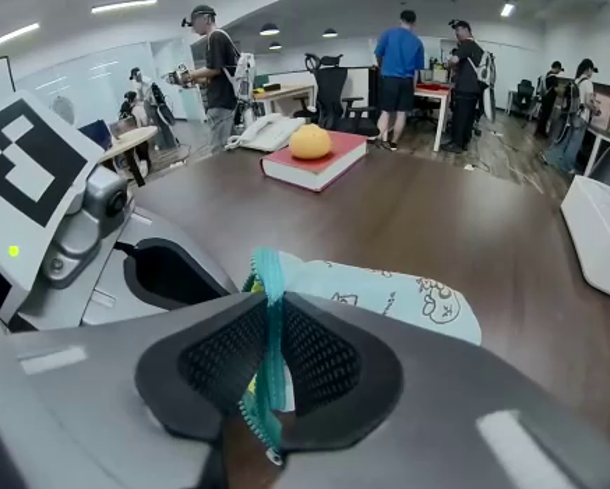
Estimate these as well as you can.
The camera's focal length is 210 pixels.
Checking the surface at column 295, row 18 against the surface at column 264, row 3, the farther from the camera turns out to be the surface at column 295, row 18.
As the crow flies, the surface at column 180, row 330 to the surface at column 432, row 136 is 12.7 feet.
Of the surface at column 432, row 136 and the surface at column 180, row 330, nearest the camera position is the surface at column 180, row 330.
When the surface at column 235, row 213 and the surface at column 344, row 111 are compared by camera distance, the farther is the surface at column 344, row 111.
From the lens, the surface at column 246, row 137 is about 2.1 feet away.
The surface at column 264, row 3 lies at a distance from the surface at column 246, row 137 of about 11.7 feet.
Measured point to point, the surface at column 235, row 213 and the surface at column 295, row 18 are 20.3 feet apart.
